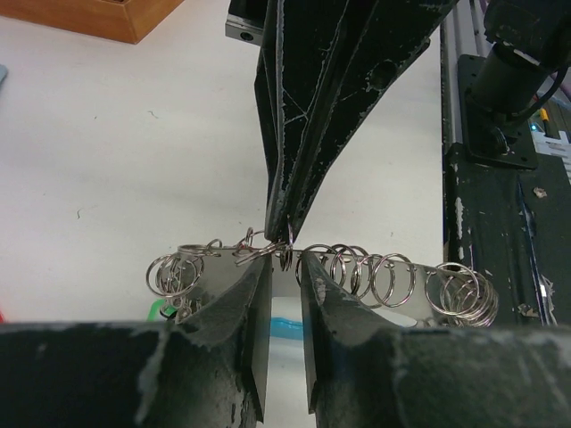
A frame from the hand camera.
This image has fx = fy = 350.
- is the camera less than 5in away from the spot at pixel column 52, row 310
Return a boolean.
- false
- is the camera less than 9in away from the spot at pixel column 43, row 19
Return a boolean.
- false
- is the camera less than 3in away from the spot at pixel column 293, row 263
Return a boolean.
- false
